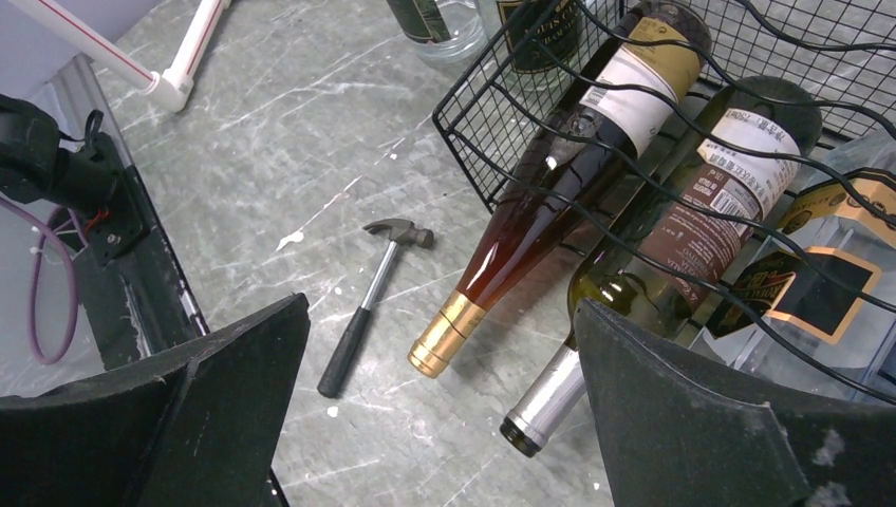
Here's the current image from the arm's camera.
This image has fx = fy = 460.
Camera's view: is rightward or leftward the way to push the small hammer located at 406,235 so it ends up touching the black-and-gold label located at 558,31?
Answer:
rightward
Taking x as the pixel column, increasing rightward, which object would argmax over x return: the small hammer located at 406,235 or the black-and-gold label located at 558,31?
Answer:
the black-and-gold label
